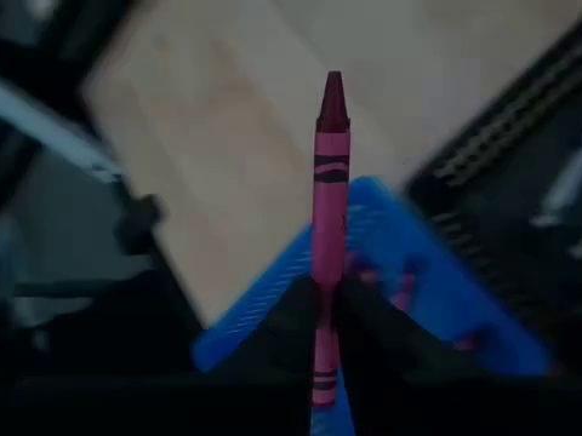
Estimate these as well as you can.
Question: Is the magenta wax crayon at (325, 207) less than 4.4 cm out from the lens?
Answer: No.

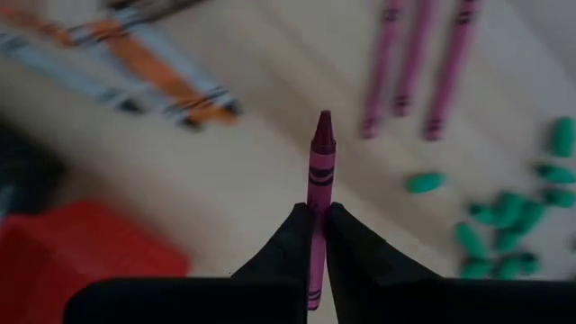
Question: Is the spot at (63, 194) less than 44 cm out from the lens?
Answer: Yes.

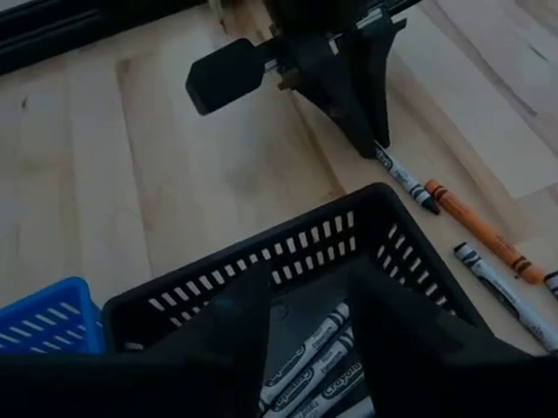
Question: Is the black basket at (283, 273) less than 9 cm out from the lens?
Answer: No.

